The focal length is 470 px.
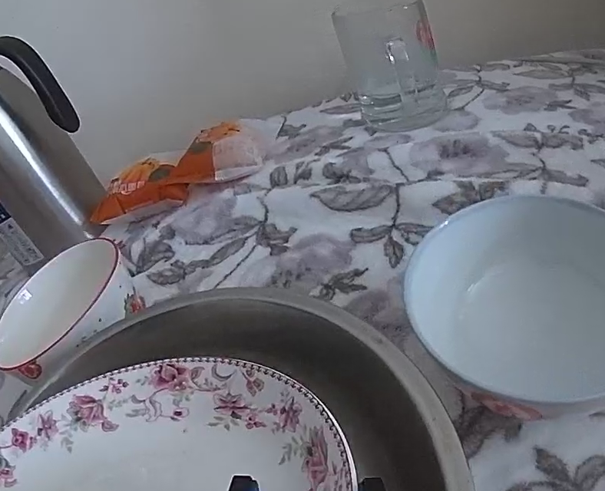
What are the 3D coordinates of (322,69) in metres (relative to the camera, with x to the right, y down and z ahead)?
(0.024, -0.213, 0.537)

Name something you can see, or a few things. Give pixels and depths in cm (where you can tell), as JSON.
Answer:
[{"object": "pale blue bowl", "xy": [538, 301], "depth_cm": 19.6}, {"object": "strawberry-patterned bowl", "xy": [62, 301], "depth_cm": 33.1}, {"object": "steel thermos jug", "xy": [8, 163], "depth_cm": 38.9}, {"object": "round steel basin", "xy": [292, 303], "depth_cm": 19.5}, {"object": "glass mug", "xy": [396, 64]}]

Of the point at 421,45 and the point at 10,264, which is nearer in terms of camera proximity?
the point at 421,45

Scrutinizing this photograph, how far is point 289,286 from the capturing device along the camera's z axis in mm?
295

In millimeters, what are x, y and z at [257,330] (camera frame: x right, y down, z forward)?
(-20, 37, 202)

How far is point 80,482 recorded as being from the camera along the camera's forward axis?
168mm

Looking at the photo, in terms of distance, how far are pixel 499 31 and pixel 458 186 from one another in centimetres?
33.9

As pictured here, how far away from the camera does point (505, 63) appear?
484 millimetres

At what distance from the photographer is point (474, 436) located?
0.18 m

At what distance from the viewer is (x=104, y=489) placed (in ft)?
0.54

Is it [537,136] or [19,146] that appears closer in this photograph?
[537,136]

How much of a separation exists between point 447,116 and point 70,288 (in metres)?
0.35

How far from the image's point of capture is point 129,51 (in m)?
0.50

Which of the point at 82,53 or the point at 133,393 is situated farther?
the point at 82,53

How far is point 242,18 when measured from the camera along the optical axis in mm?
498

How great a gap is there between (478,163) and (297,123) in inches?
8.61

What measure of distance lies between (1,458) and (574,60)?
1.998ft

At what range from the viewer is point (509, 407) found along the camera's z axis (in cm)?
14.4
